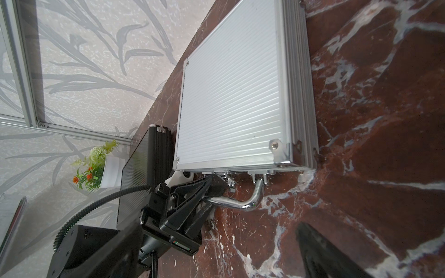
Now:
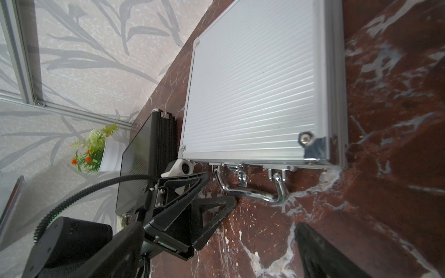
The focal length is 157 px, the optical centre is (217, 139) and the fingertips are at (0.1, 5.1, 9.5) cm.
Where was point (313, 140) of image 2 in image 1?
[280, 146]
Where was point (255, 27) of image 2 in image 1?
[233, 50]
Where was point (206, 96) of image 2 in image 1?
[195, 111]
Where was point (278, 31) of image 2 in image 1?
[251, 53]
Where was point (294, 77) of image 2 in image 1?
[265, 93]
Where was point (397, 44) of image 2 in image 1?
[350, 59]
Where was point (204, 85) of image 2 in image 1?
[193, 101]
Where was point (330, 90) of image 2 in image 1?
[291, 103]
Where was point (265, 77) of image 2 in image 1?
[242, 93]
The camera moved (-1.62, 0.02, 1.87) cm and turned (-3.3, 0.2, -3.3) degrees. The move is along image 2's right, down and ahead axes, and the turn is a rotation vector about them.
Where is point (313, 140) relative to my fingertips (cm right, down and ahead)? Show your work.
Match in image 1: (280, 146)
Lens distortion: small
Corrected for the turn = (280, 146) rotated by (3.3, -0.2, 3.3) degrees = (279, 141)
Shift in x = 279 − 313 = -34 px
Pixels from centre = 279 − 217 = 62 px
Depth = (focal length × move right − pixels from centre × move ahead) ÷ shift = (157 × (-1.62) − 62 × 1.87) ÷ (-34) = (-254.34 − 115.94) ÷ (-34) = -370.28 ÷ (-34) = 10.9 cm
Right of the camera = (x − centre x) × depth ÷ focal length = (313 − 217) × 10.9 ÷ 157 = 6.7 cm
Down from the camera = (y − centre y) × depth ÷ focal length = (140 − 139) × 10.9 ÷ 157 = 0.1 cm
From the fingertips = (right, down, depth) − fingertips = (6.7, 0.1, 10.9) − (0.1, 5.1, 9.5) = (6.6, -5.0, 1.4) cm
Between the fingers? no
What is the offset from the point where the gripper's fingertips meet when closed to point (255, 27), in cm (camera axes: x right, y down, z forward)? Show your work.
Match in image 1: (233, 50)
Lens distortion: small
Corrected for the turn = (233, 50) rotated by (3.3, -0.2, 3.3) degrees = (239, 39)
Shift in x = 239 − 255 = -16 px
Pixels from centre = 239 − 217 = 22 px
Depth = (focal length × move right − pixels from centre × move ahead) ÷ shift = (157 × (-1.62) − 22 × 1.87) ÷ (-16) = (-254.34 − 41.14) ÷ (-16) = -295.48 ÷ (-16) = 18.5 cm
Right of the camera ≈ 4.5 cm
Down from the camera ≈ -12.5 cm
From the fingertips = (right, down, depth) − fingertips = (4.5, -12.5, 18.5) − (0.1, 5.1, 9.5) = (4.4, -17.6, 9.0) cm
Between the fingers? no
